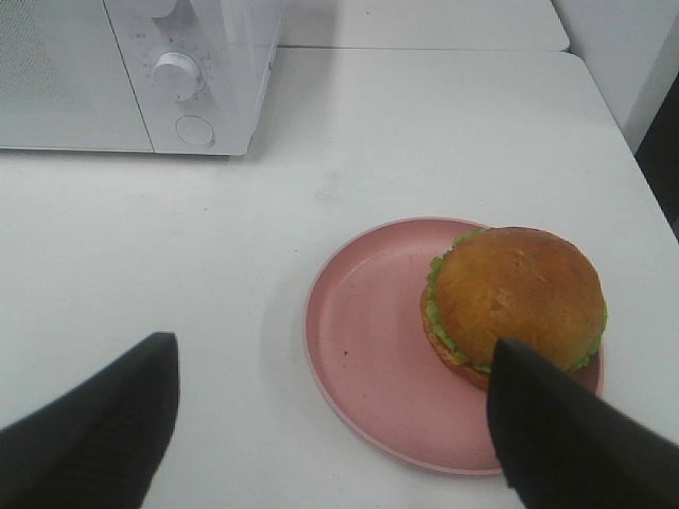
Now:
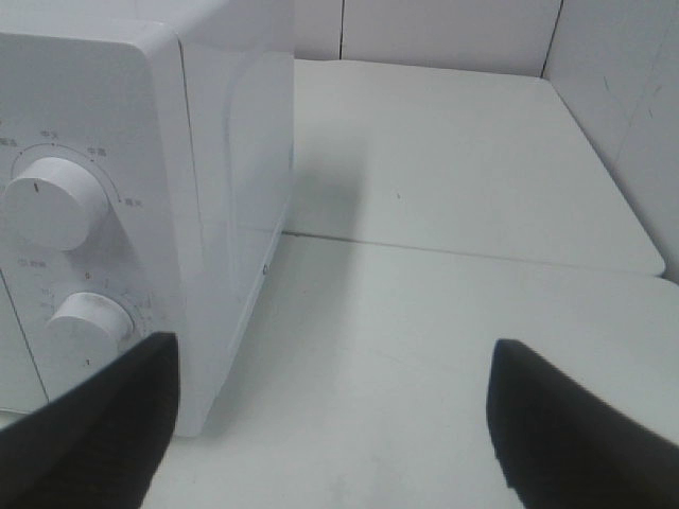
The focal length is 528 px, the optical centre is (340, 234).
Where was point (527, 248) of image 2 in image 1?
[467, 42]
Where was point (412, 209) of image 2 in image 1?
[378, 21]
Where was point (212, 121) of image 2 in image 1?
out of view
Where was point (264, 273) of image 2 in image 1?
[270, 68]
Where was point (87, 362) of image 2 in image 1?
[178, 97]
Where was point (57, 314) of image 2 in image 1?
[158, 64]
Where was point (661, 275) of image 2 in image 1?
[567, 50]
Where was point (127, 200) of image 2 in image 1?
out of view
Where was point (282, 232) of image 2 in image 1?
[279, 44]
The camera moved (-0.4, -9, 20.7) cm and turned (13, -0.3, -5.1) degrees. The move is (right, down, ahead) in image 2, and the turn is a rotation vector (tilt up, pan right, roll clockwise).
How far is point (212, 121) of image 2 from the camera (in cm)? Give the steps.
Match in image 1: out of view, so can't triangulate
Estimated depth ≈ 27.7 cm
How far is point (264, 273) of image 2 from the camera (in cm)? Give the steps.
Match in image 1: (270, 68)
Lens distortion: small
Corrected for the turn = (270, 68) rotated by (-13, 0.3, 5.1) degrees = (285, 188)
Shift in y = 188 - 273 = -85 px
Pixels from centre = 188 - 234 = -46 px
Depth = (focal length * move down - pixels from centre * move ahead) / shift = (528 * (-9) - (-46) * 20.7) / (-85) = (-4752 - (-952.2)) / (-85) = -3799.8 / (-85) = 44.7 cm
